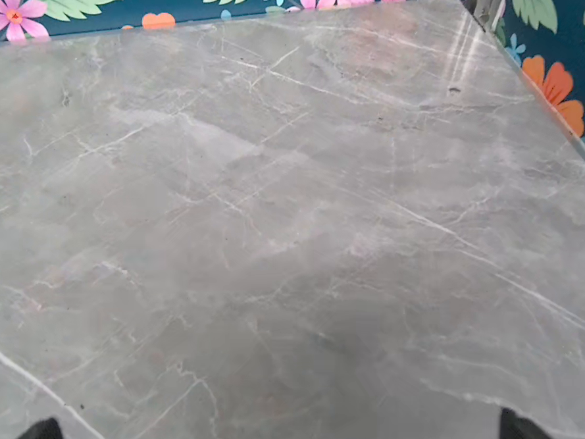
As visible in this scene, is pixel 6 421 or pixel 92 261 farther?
pixel 92 261

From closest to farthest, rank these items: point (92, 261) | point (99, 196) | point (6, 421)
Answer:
point (6, 421) < point (92, 261) < point (99, 196)

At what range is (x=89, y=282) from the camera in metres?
0.259

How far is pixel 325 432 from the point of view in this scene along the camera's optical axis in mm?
217

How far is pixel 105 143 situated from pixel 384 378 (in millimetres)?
241

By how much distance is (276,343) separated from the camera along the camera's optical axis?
9.46 inches

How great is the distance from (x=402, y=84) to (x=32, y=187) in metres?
0.285

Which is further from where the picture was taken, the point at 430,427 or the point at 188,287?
the point at 188,287

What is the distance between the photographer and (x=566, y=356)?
239 millimetres

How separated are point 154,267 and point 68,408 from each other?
79 millimetres

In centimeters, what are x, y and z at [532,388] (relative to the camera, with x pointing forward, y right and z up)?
(23.0, 11.8, -7.8)

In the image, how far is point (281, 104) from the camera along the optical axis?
1.133 feet

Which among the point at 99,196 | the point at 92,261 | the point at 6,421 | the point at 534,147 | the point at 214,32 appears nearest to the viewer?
the point at 6,421

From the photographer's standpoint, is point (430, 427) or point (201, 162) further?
point (201, 162)

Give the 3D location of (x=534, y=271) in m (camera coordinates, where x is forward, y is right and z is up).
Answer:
(0.266, 0.141, -0.028)

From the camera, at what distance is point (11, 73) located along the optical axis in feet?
1.186

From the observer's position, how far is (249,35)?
39.4 centimetres

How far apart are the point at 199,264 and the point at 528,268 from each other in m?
0.193

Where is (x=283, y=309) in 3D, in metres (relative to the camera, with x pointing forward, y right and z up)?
(0.251, -0.005, -0.046)

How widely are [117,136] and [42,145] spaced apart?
0.178ft

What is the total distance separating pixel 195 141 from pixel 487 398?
234 millimetres

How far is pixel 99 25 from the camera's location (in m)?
0.423

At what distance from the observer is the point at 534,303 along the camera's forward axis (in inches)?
10.04
